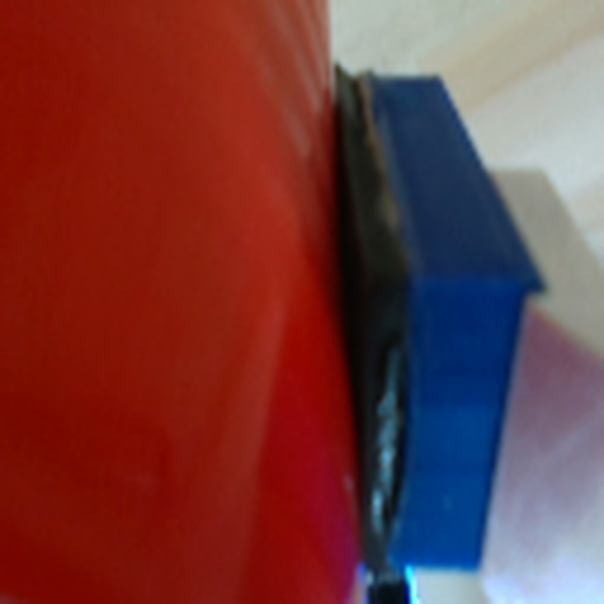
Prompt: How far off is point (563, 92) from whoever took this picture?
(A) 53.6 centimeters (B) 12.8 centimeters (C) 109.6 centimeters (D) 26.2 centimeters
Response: (D) 26.2 centimeters

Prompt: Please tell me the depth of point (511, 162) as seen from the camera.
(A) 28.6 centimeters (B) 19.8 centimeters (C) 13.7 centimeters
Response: (A) 28.6 centimeters

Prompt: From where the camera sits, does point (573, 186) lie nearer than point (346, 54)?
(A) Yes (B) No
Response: (B) No

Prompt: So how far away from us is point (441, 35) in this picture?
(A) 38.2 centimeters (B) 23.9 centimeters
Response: (B) 23.9 centimeters

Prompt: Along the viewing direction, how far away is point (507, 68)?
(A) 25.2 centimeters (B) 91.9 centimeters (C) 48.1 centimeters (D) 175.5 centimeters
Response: (A) 25.2 centimeters

